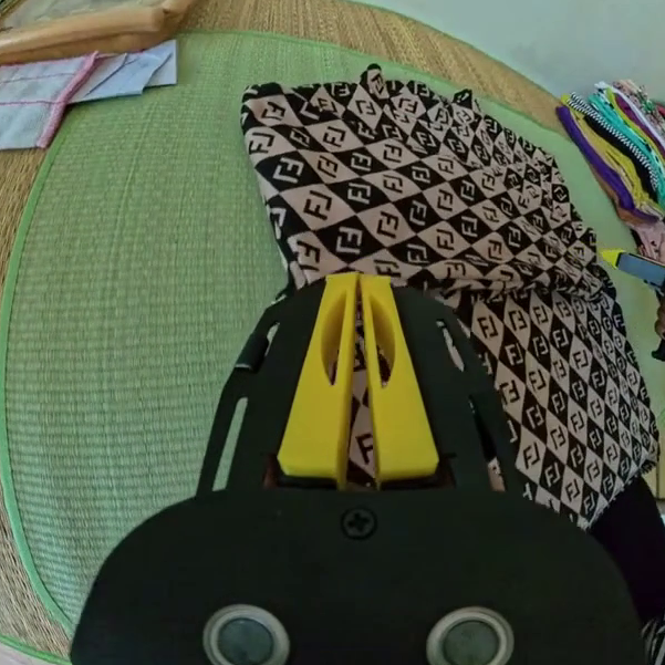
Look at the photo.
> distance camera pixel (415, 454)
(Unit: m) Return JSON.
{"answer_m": 0.068}
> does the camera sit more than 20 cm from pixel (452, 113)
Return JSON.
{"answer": true}
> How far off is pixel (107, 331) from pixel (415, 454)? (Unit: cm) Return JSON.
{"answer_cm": 25.5}
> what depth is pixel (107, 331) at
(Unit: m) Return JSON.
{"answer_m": 0.220}
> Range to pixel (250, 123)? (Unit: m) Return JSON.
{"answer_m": 0.271}
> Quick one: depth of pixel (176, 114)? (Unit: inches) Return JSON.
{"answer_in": 11.2}
